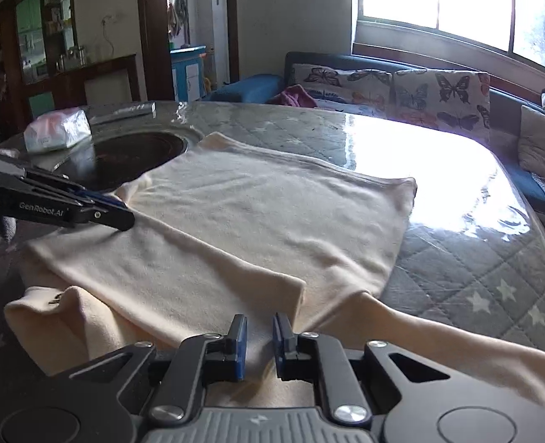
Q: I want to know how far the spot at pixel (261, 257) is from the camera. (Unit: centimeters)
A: Roughly 24.0 centimeters from the viewpoint.
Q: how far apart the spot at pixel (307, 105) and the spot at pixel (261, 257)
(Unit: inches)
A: 59.0 inches
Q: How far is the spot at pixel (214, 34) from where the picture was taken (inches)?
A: It's about 144.2 inches away.
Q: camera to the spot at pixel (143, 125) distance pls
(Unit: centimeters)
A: Roughly 58.2 centimeters.
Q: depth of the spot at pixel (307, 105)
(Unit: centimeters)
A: Roughly 157.8 centimeters.
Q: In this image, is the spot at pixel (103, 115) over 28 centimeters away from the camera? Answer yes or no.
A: yes
